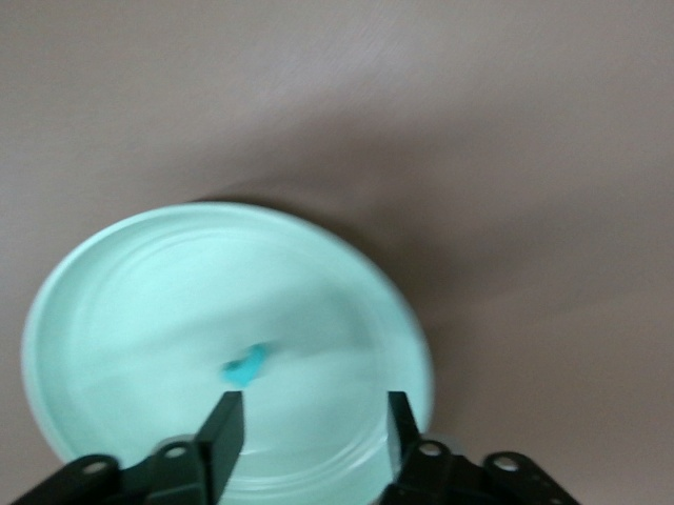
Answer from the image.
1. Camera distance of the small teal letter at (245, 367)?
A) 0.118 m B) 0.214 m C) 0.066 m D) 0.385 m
B)
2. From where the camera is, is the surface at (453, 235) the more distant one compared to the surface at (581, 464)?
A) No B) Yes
A)
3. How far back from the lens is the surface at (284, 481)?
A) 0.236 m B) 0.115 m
A)
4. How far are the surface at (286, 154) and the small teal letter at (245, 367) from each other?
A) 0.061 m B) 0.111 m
B)
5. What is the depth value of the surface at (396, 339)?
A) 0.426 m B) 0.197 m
B)
